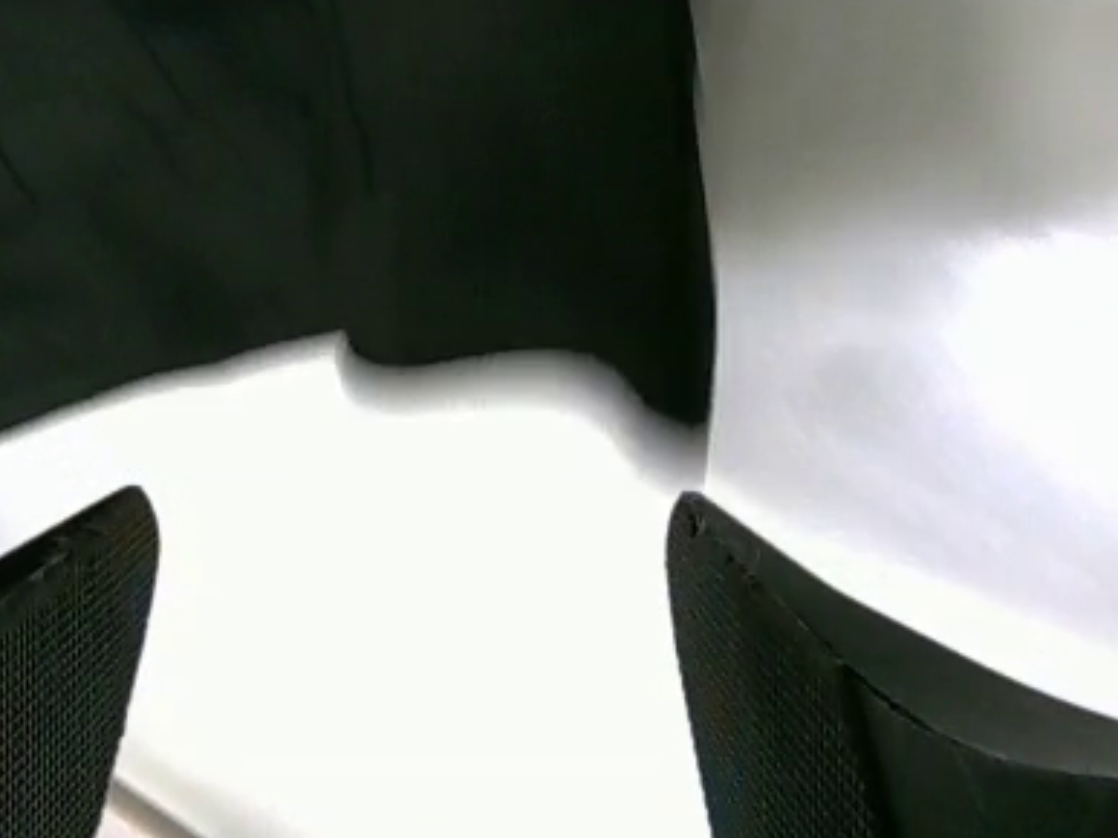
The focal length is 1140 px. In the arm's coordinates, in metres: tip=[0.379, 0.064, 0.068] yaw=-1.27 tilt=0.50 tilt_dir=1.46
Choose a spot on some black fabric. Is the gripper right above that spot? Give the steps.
Black fabric: pixel (7, 50)
Spot straight below the gripper: (568, 300)
Offset right in the picture: about -0.116 m
Offset up in the picture: about 0.020 m
Picture right, in the arm's axes = (cos(yaw), sin(yaw)) = (cos(-1.27), sin(-1.27)) = (0.296, -0.955)
Picture up, in the arm's axes = (-sin(yaw), cos(yaw)) = (0.955, 0.296)
Move = offset right * picture right + offset up * picture up = -0.116 * (0.296, -0.955) + 0.020 * (0.955, 0.296) = (-0.015, 0.117) m
Goal = tip + move = (0.379, 0.064) + (-0.015, 0.117) = (0.364, 0.181) m
Length of the move = sqrt((-0.015)^2 + 0.117^2) = 0.118 m
Lined up (within 0.02 m)? 0.118 >= 0.02, so no
